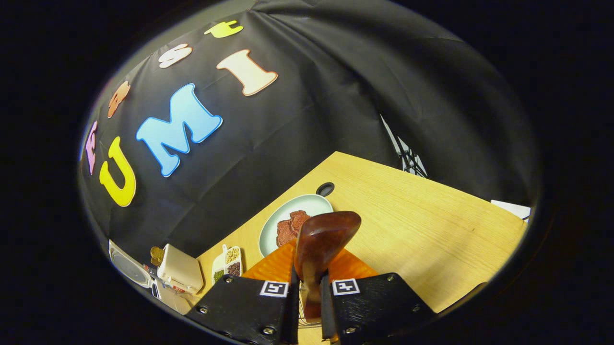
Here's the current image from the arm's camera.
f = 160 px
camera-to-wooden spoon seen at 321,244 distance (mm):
66
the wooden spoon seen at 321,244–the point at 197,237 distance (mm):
734
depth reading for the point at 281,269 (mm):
88
